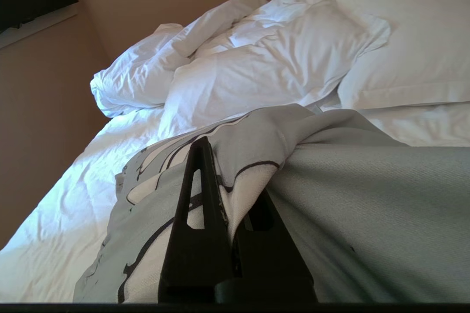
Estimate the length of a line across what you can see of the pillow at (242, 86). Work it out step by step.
True span ≈ 71.5 cm
Opposite edges: (162, 135), (354, 20)
Span in the image = sqrt((354 - 162)^2 + (135 - 20)^2) = 224 px
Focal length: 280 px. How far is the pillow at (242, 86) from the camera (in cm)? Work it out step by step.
Depth = focal length * true span / span in the image = 280 * 71.5 / 224 = 89.4 cm
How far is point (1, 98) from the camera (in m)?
1.746
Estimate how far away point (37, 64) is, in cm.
200.5
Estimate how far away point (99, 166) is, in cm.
107.8
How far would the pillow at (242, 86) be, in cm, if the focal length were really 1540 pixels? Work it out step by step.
Depth = focal length * true span / span in the image = 1540 * 71.5 / 224 = 491.6 cm
